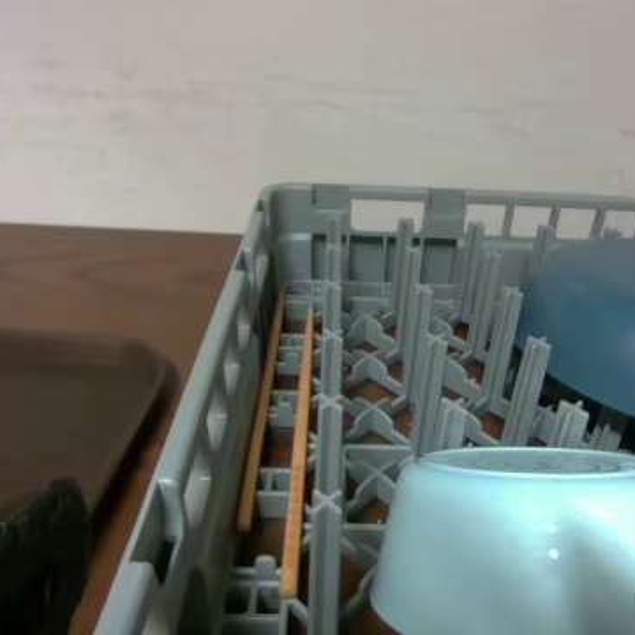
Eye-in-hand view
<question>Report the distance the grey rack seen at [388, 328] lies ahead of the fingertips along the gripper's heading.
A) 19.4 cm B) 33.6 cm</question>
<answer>B) 33.6 cm</answer>
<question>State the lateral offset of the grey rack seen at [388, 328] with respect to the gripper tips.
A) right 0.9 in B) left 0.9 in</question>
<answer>A) right 0.9 in</answer>
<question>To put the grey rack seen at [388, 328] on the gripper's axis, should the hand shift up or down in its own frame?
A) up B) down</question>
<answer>B) down</answer>
